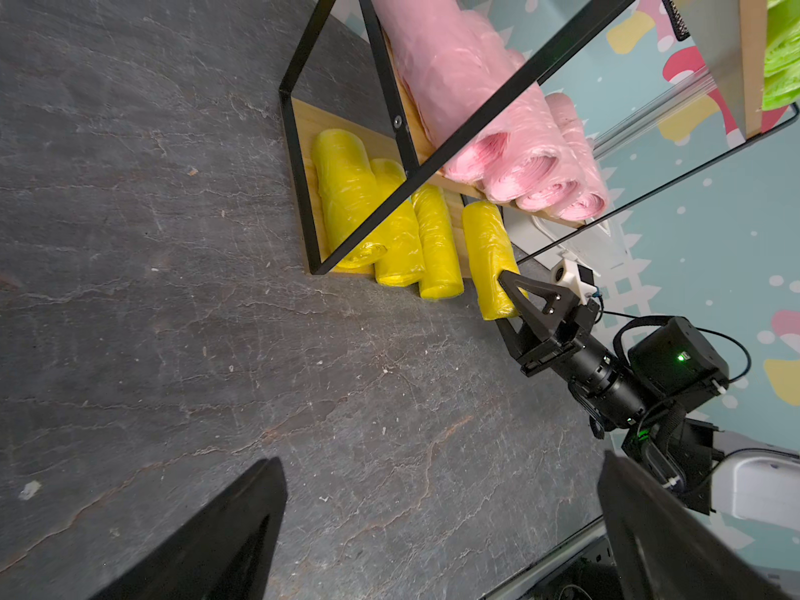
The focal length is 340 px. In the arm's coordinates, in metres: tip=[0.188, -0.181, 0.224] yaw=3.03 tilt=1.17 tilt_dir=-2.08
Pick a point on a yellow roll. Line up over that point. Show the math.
Yellow roll: at (488, 249)
Spot straight below the gripper: (231, 496)
Offset right in the image ≈ 0.171 m
Offset up in the image ≈ 0.227 m
Image right, in the arm's axes = (cos(yaw), sin(yaw)) = (cos(3.03), sin(3.03)) = (-0.994, 0.111)
Image up, in the arm's axes = (-sin(yaw), cos(yaw)) = (-0.111, -0.994)
Move = offset right × image right + offset up × image up = 0.171 × (-0.994, 0.111) + 0.227 × (-0.111, -0.994) = (-0.195, -0.207) m
New position = tip + move = (0.188, -0.181) + (-0.195, -0.207) = (-0.007, -0.388) m
Distance to move = √((-0.195)² + (-0.207)²) = 0.284 m
Lined up before moving (within 0.02 m)? 0.284 ≥ 0.02, so no
